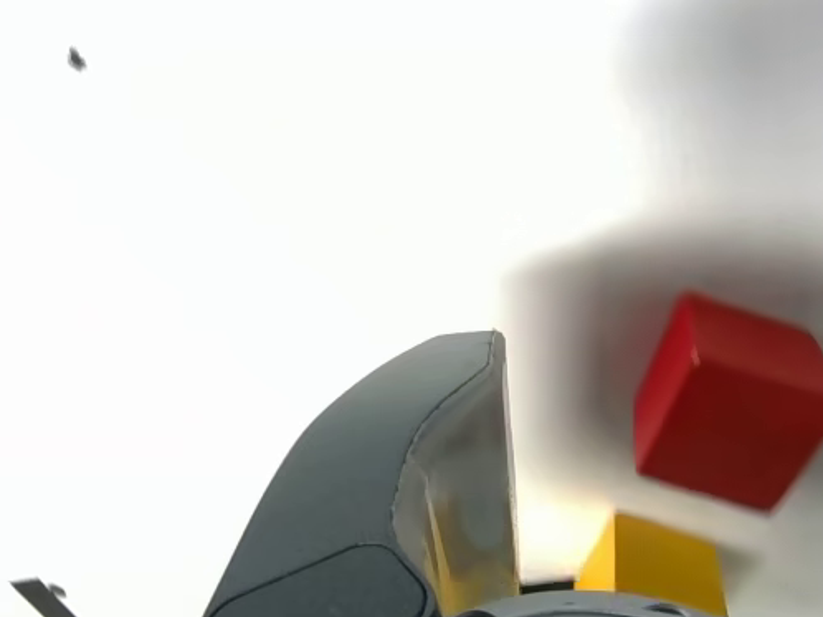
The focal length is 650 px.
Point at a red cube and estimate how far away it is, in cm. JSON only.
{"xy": [741, 396], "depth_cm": 15.9}
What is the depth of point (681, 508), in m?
0.231
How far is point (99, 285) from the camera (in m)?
0.217
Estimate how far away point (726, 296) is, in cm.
18.6
